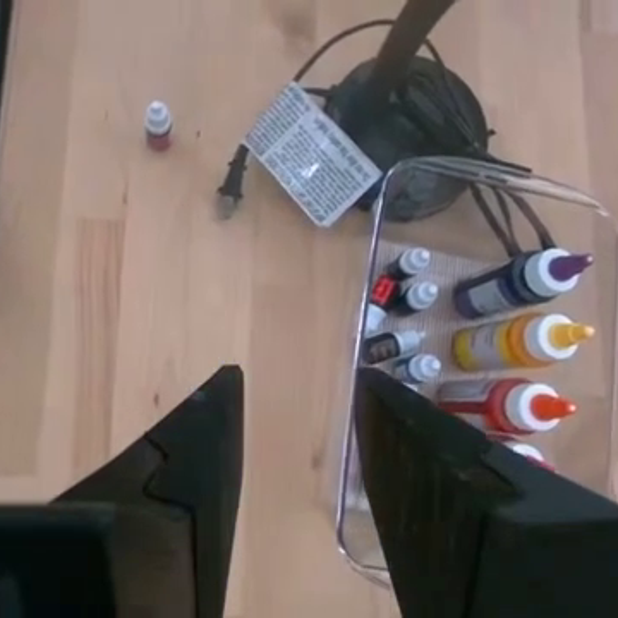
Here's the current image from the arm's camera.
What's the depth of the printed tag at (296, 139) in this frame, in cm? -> about 39.8 cm
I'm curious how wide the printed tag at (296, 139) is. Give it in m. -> about 0.056 m
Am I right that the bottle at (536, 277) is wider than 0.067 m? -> no
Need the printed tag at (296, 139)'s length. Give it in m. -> about 0.089 m
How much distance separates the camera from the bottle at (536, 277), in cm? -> about 33.4 cm
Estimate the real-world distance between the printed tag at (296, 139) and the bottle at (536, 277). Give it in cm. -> about 18.4 cm
